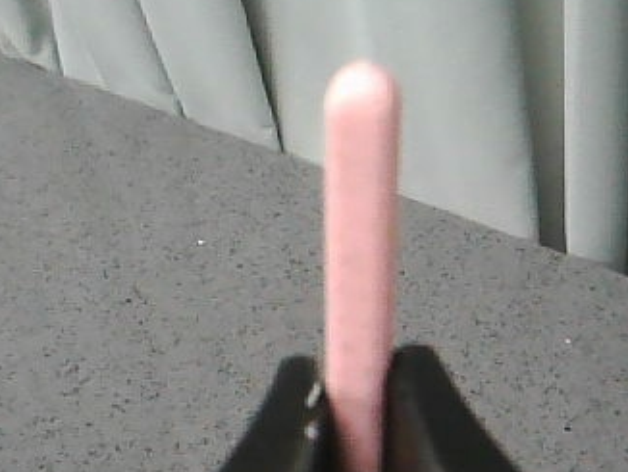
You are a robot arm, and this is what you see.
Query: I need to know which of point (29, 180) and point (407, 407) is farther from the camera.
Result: point (29, 180)
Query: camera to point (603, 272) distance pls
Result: roughly 53.6 centimeters
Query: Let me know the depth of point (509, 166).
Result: roughly 54.4 centimeters
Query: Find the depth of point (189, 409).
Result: roughly 50.2 centimeters
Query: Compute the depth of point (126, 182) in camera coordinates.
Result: roughly 65.7 centimeters
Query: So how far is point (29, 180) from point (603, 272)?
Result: roughly 39.3 centimeters
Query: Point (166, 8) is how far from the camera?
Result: roughly 61.8 centimeters
